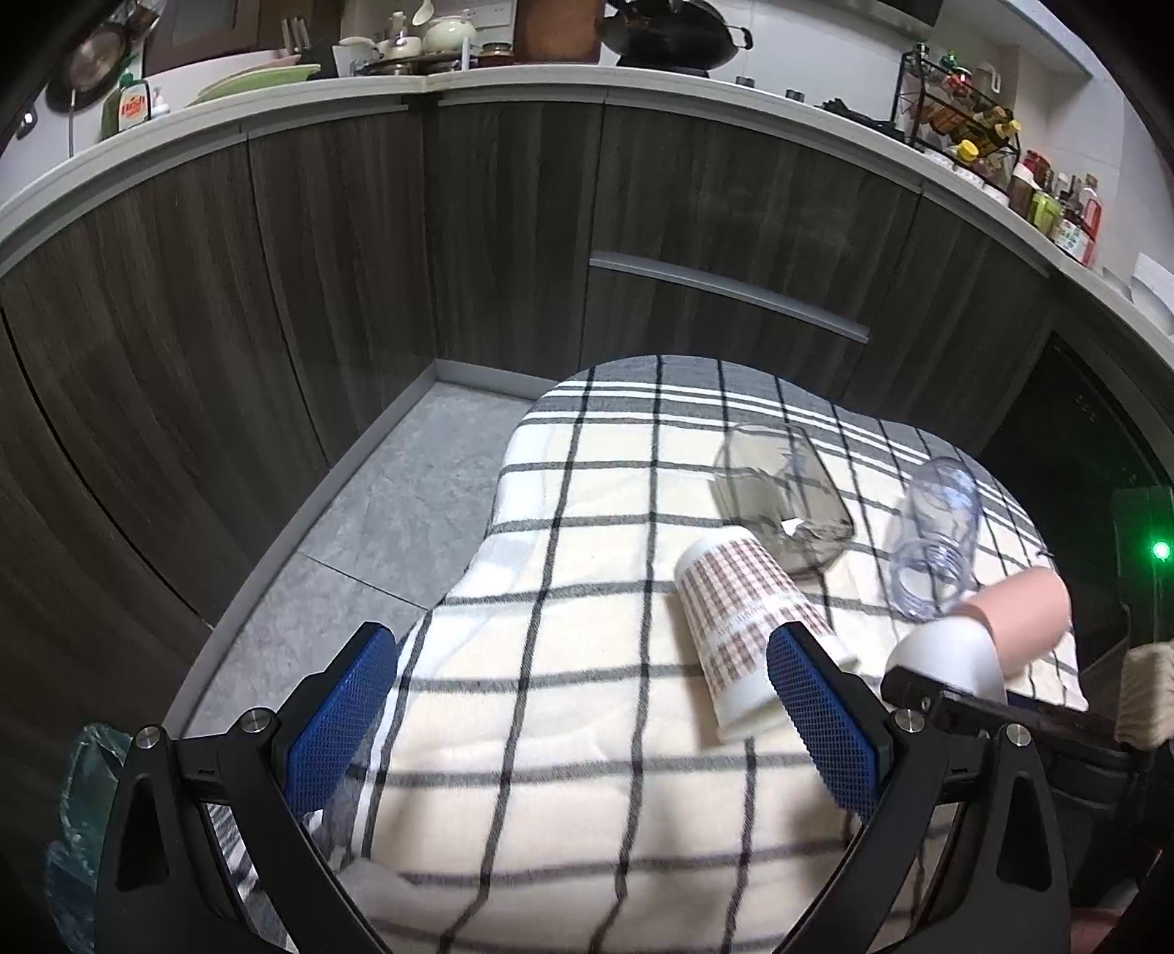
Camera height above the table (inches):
9
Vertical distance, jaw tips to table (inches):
4
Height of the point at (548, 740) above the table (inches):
0
